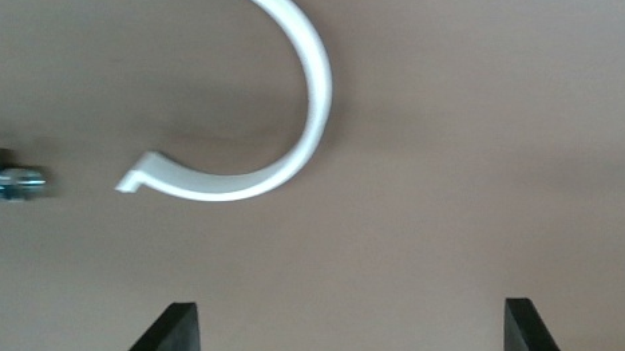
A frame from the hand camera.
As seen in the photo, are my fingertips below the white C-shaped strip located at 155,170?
Yes.
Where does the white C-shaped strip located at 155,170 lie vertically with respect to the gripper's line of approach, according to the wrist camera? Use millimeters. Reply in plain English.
Shift 6 millimeters up to line up.
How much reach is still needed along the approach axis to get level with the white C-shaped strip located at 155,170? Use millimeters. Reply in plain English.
199 millimeters.
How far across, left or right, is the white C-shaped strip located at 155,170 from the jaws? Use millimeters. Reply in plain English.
Looks like 152 millimeters to the left.
